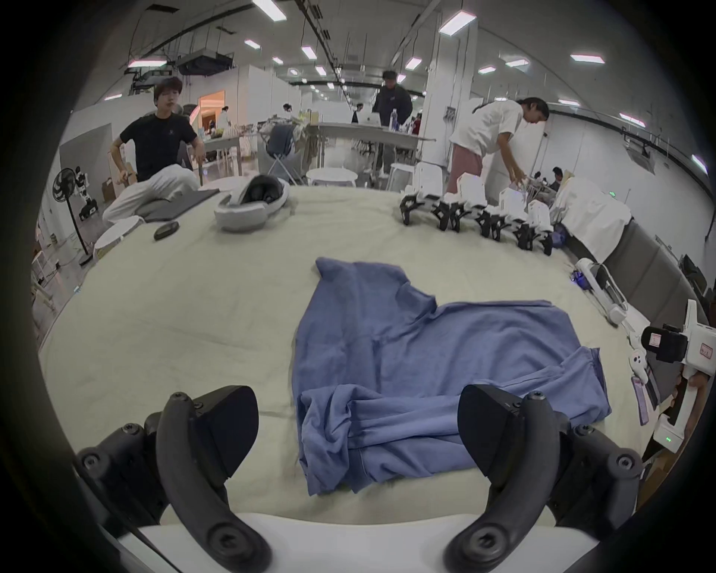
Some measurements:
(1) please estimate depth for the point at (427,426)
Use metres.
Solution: ~0.18 metres
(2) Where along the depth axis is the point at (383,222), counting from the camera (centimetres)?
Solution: ~59 centimetres
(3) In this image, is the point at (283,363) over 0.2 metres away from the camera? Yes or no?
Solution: Yes
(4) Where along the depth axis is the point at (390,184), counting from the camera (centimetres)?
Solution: ~176 centimetres
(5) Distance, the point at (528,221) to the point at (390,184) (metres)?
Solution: ~1.36 metres
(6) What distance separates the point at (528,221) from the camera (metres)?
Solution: ~0.64 metres
